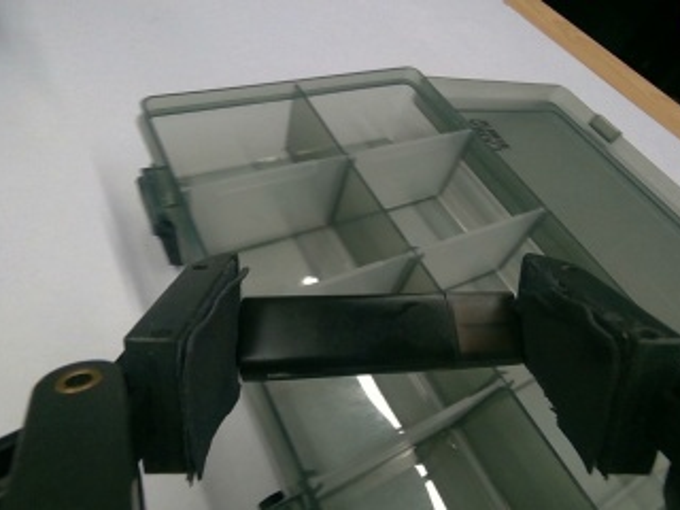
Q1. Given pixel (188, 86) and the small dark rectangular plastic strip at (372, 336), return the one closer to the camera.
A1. The small dark rectangular plastic strip at (372, 336)

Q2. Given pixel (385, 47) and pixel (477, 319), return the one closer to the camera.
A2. Pixel (477, 319)

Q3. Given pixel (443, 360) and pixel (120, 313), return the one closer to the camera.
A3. Pixel (443, 360)

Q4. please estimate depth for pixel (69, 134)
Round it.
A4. 21 cm

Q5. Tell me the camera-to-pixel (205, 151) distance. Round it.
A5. 20 cm

